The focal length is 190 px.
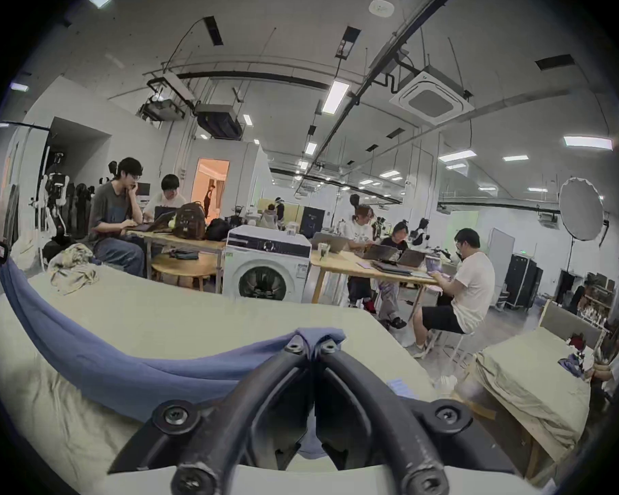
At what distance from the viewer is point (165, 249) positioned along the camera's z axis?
68.58 inches

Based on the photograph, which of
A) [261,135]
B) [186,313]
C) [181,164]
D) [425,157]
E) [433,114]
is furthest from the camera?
[261,135]

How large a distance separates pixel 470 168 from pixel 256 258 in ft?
26.475

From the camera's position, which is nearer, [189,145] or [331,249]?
[331,249]

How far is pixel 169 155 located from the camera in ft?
14.372

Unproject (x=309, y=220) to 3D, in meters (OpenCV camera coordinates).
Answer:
(-0.014, -1.094, 7.761)

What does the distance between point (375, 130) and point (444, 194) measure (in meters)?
3.833

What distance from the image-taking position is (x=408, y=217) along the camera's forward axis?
18.948 feet

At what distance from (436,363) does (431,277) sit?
2.792ft

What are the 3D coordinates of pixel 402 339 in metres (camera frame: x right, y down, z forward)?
(0.989, 0.969, 1.753)

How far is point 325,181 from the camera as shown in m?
7.764

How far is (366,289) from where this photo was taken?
2.045m

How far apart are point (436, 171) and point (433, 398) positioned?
7098 millimetres

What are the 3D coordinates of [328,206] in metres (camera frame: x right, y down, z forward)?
(0.801, -1.729, 8.009)

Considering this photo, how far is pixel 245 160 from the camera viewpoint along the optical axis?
5.525 metres

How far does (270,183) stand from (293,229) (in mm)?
6932

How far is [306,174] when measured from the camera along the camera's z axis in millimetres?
7675

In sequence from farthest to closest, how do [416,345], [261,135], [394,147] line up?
[261,135] > [394,147] > [416,345]

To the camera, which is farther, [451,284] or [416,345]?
[416,345]

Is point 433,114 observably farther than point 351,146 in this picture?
No

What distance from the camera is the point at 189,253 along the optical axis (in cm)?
176.0

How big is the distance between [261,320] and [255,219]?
5.464m

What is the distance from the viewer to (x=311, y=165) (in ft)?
24.565
